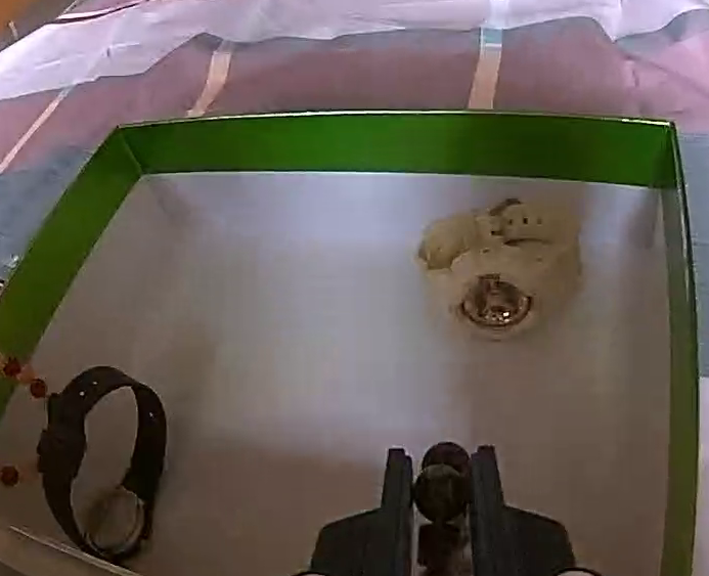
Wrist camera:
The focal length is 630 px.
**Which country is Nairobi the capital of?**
Kenya

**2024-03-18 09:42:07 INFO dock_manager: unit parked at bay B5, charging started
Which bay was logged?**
Bay B5

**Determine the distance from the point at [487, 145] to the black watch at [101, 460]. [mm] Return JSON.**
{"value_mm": 226}

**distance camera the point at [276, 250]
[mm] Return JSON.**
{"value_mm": 331}

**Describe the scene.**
A shallow box with a pale inside and green edges sits on a striped cloth. It holds a dark-strapped watch and a chunky cream watch, with some reddish beads at the left edge. A black gripper reaches in from the bottom, with dark round beads between its fingers.

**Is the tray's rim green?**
Yes, it's green.

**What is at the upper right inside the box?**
A cream-coloured wristwatch

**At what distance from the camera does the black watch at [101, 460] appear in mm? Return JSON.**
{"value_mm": 273}

